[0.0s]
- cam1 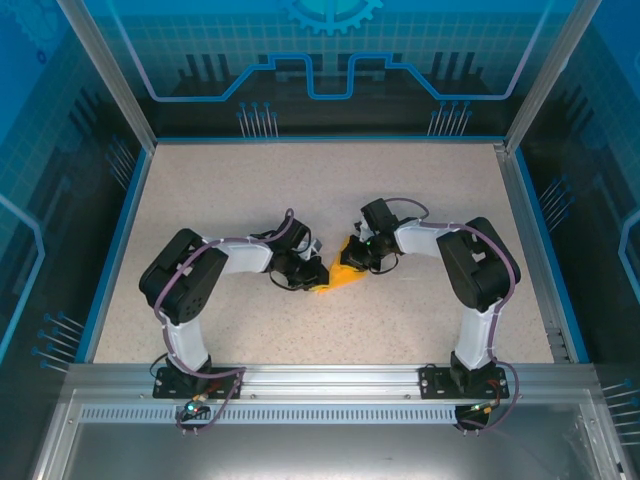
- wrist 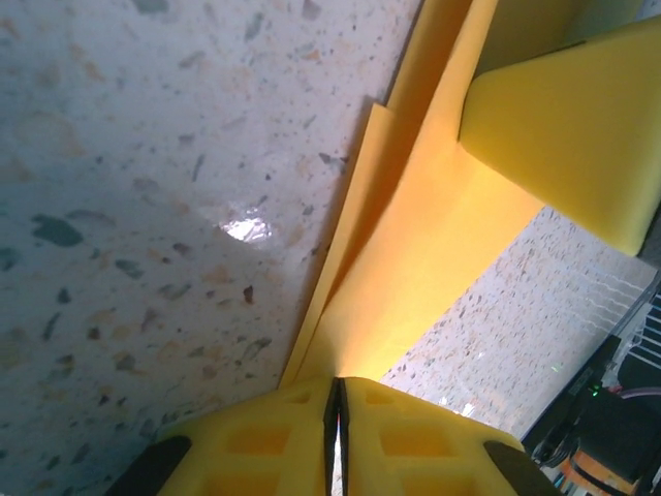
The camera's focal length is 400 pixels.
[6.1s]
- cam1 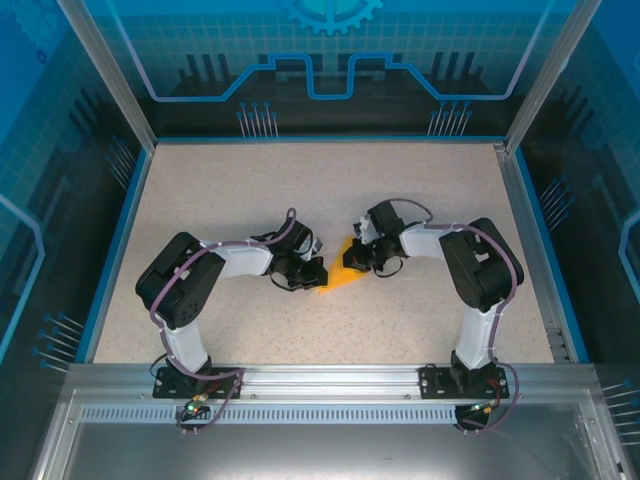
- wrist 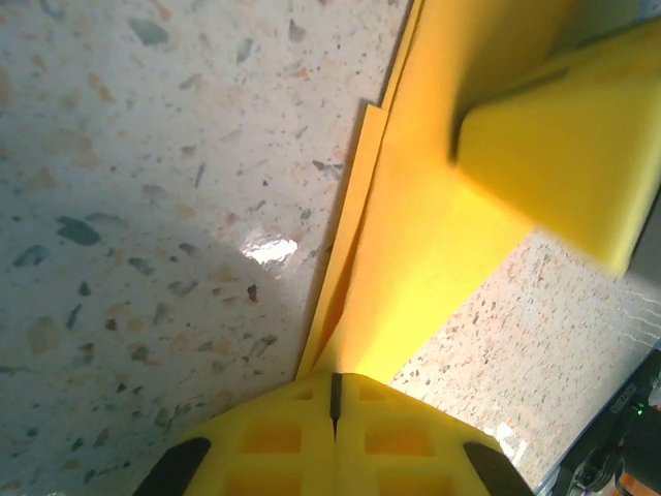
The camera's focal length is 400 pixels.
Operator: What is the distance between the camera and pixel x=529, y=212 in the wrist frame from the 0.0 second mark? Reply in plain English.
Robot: The depth is 13 centimeters.
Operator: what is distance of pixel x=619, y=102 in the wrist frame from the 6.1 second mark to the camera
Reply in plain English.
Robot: Its depth is about 6 centimeters.
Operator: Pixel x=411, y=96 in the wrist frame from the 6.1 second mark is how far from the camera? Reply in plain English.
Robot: Its depth is about 8 centimeters.
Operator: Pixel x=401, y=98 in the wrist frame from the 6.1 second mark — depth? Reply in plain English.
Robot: Maybe 8 centimeters.
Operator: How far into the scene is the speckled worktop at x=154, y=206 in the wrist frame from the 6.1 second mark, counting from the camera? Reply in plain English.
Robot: Maybe 6 centimeters.
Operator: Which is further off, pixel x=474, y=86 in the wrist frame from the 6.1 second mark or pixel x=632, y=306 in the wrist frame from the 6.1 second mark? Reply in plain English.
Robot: The farther one is pixel x=632, y=306 in the wrist frame from the 6.1 second mark.
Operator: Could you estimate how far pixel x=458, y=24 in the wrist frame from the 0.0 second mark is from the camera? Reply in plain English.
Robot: Estimated at 7 centimeters.
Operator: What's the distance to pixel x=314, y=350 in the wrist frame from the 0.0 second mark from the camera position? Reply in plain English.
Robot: About 8 centimeters.
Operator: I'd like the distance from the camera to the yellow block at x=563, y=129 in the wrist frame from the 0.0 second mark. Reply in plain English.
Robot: I'd say 7 centimeters.
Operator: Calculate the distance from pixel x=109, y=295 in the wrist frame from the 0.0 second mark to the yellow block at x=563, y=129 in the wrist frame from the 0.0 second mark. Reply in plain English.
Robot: The distance is about 7 centimeters.
